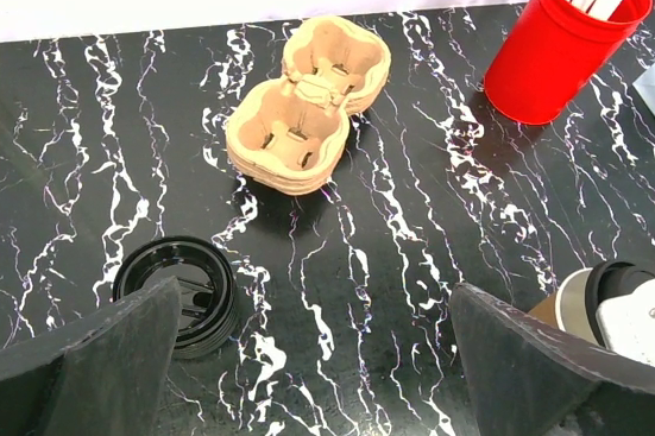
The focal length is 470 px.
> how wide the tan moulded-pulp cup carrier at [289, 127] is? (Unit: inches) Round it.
Approximately 4 in.
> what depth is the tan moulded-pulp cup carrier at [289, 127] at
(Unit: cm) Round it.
Approximately 49 cm.
